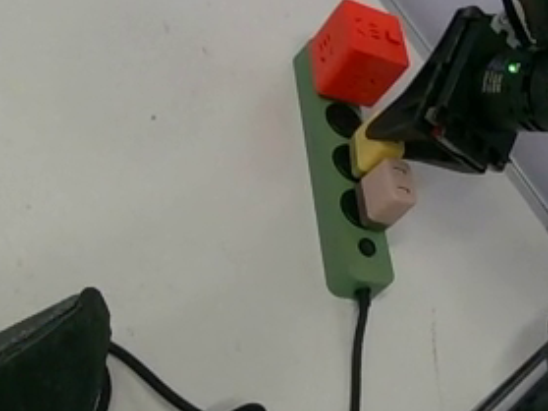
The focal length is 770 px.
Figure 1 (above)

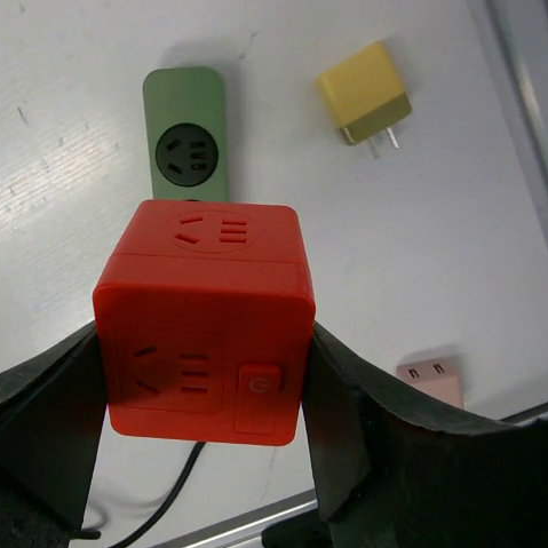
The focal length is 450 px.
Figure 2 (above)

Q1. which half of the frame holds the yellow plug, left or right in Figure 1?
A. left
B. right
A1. B. right

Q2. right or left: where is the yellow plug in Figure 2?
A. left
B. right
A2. B. right

